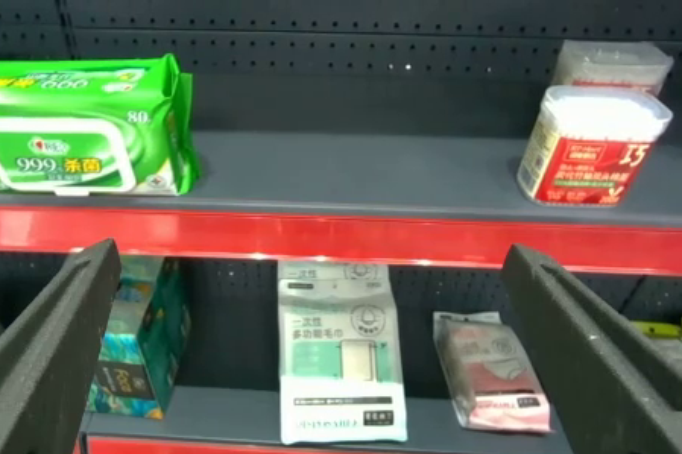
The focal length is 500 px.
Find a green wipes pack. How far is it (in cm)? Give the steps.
Position in the image: (70, 128)
Endpoints: (53, 61), (57, 193)
Size in the image = sqrt((57 - 53)**2 + (193 - 61)**2) = 132 px
True size ~ 10.5 cm
Distance from the camera = focal length * true size / size in the image = 500 * 10.5 / 132 = 39.8 cm
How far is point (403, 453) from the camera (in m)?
0.679
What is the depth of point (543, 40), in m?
0.591
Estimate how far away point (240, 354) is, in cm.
81.5
